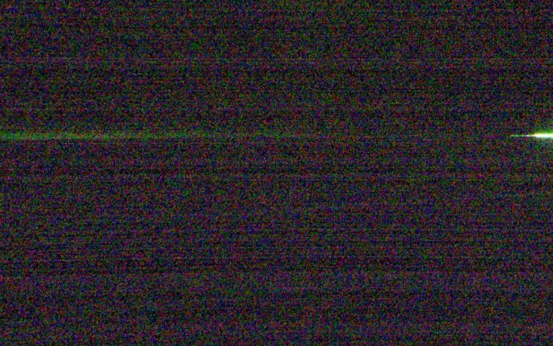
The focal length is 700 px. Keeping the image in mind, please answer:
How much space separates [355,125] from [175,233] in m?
29.0

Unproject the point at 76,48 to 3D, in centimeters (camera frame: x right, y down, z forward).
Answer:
(-848, -521, 3110)

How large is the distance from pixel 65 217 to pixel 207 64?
82.1 ft

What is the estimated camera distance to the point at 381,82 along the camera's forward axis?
127 feet

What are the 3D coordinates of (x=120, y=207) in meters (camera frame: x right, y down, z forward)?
(-2.03, 0.42, 9.72)

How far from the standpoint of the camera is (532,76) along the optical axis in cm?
4335

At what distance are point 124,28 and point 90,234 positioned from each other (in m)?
25.2

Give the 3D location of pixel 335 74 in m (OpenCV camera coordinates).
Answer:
(3.25, -5.18, 38.11)

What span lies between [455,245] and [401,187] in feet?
13.9

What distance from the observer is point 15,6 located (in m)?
31.4

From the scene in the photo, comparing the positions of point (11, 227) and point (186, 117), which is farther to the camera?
point (186, 117)

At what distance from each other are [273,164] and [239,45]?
26.2 m

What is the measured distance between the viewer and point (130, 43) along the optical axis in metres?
32.8

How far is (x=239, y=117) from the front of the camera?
35301mm

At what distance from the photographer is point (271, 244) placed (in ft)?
24.5

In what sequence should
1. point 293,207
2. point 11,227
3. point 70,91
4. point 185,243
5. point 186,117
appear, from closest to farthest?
point 185,243 < point 11,227 < point 293,207 < point 70,91 < point 186,117

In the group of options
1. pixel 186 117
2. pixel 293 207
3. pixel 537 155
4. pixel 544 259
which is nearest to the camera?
pixel 544 259

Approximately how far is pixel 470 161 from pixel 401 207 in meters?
3.09

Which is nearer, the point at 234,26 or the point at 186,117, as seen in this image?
the point at 186,117

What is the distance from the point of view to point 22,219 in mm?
8934

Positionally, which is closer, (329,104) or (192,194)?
(192,194)

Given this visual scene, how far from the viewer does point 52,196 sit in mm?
9526

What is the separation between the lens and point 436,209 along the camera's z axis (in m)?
9.77
